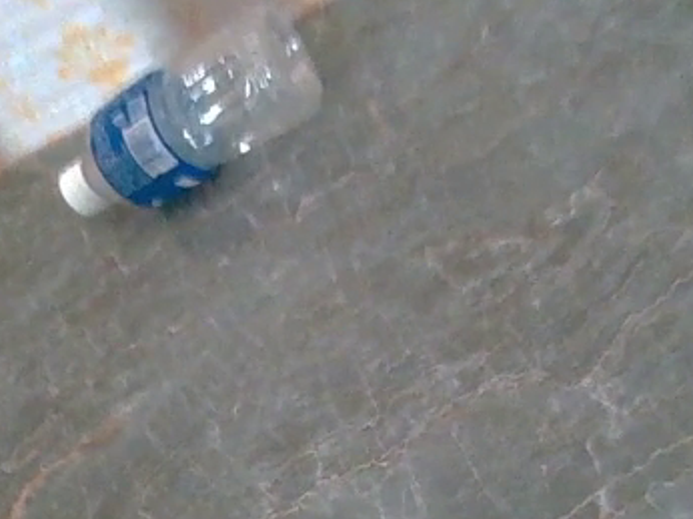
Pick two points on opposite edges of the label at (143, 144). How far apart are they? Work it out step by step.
Real span ≈ 6.1 cm
Edge pixels: (117, 97), (175, 200)
Span in pixels = √((175 - 117)² + (200 - 97)²) = 118 px
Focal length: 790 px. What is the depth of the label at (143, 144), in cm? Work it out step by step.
Depth = focal length · real span / span in pixels = 790 · 6.1 / 118 = 40.8 cm
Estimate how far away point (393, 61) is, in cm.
42.2
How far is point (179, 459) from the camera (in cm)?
37.2
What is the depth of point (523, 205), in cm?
34.0
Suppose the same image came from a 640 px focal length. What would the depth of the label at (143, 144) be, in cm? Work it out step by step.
Depth = focal length · real span / span in pixels = 640 · 6.1 / 118 = 33.1 cm
